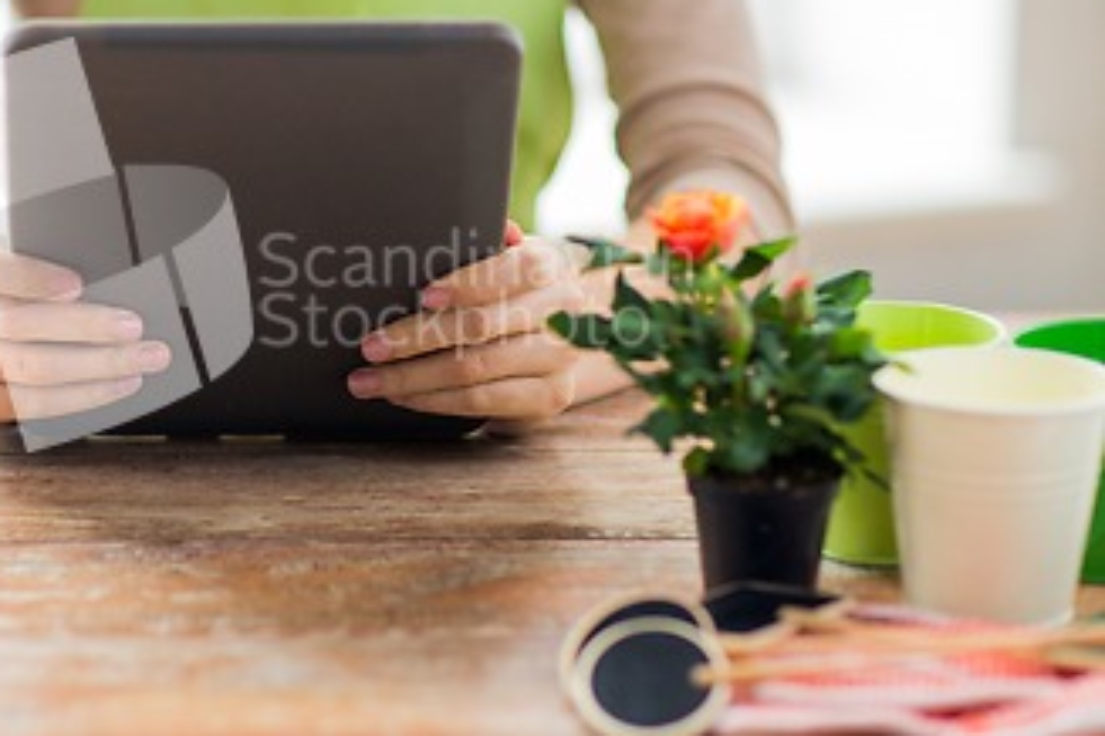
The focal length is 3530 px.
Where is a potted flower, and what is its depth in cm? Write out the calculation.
Pixel: (738, 383)
Edges: (670, 197), (816, 582)
Size in pixels = sqrt((816 - 670)^2 + (582 - 197)^2) = 412 px
Actual size: about 17.2 cm
Distance from the camera = focal length * actual size / size in pixels = 3530 * 17.2 / 412 = 147.4 cm
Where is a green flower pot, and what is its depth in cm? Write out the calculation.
Pixel: (870, 437)
Edges: (846, 562), (934, 305)
Size in pixels = sqrt((934 - 846)^2 + (562 - 305)^2) = 272 px
Actual size: about 12.2 cm
Distance from the camera = focal length * actual size / size in pixels = 3530 * 12.2 / 272 = 158.3 cm
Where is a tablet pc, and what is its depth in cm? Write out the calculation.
Pixel: (261, 197)
Edges: (11, 217), (505, 177)
Size in pixels = sqrt((505 - 11)^2 + (217 - 177)^2) = 496 px
Actual size: about 23.5 cm
Distance from the camera = focal length * actual size / size in pixels = 3530 * 23.5 / 496 = 167.2 cm
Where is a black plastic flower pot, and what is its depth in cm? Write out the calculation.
Pixel: (762, 528)
Edges: (701, 531), (826, 521)
Size in pixels = sqrt((826 - 701)^2 + (531 - 521)^2) = 125 px
Actual size: about 5.3 cm
Distance from the camera = focal length * actual size / size in pixels = 3530 * 5.3 / 125 = 149.7 cm
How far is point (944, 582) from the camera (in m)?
1.49
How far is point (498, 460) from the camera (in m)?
1.77
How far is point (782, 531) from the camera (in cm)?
148.6
